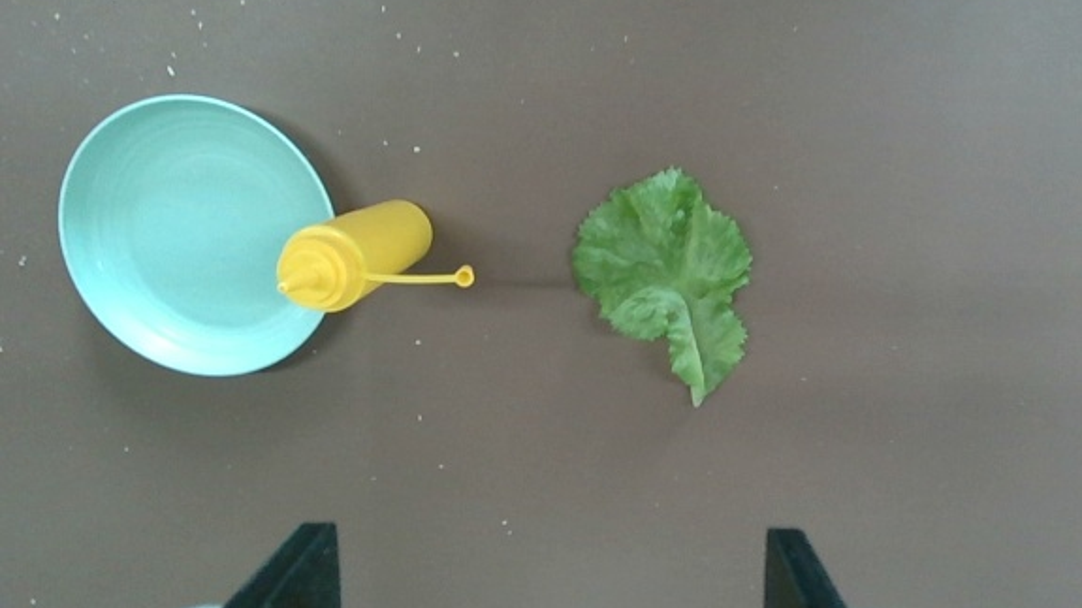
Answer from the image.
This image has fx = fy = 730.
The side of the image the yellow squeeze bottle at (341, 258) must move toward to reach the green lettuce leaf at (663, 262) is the right.
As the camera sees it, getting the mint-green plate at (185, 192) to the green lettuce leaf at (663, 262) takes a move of 34.2 cm right, 5.0 cm down and 0.2 cm back.
